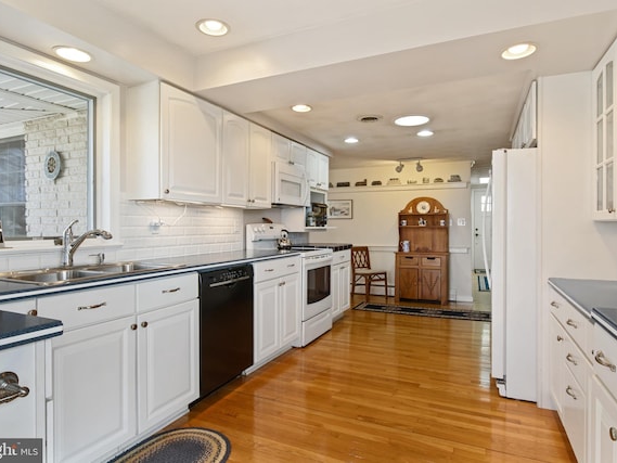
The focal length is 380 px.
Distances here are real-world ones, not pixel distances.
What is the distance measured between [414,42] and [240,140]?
1.82 m

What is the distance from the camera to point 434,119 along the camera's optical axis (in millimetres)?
3820

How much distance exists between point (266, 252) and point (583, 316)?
8.47 ft

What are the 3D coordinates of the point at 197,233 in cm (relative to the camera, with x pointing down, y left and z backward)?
(2, 96, -330)

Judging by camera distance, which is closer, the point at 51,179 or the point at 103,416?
the point at 103,416

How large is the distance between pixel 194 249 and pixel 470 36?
99.4 inches

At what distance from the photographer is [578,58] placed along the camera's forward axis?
7.05 ft

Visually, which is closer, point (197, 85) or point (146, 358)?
point (146, 358)

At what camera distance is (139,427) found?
1.97m

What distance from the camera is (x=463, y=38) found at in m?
1.94

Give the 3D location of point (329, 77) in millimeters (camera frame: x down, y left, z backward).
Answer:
(-1010, -136, -2469)

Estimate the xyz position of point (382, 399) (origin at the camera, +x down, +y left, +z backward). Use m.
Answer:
(1.14, -0.50, -2.56)

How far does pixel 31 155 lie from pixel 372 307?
14.5 ft

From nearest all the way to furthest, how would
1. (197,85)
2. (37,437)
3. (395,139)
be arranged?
(37,437), (197,85), (395,139)

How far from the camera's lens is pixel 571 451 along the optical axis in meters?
1.96

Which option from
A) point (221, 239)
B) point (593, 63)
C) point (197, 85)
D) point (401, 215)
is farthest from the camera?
point (401, 215)

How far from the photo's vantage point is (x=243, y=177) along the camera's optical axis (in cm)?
343

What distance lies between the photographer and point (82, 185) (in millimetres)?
2521

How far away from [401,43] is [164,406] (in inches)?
95.0

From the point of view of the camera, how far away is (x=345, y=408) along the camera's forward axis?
2.43m

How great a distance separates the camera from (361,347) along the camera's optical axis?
3670 millimetres

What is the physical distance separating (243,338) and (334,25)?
86.3 inches
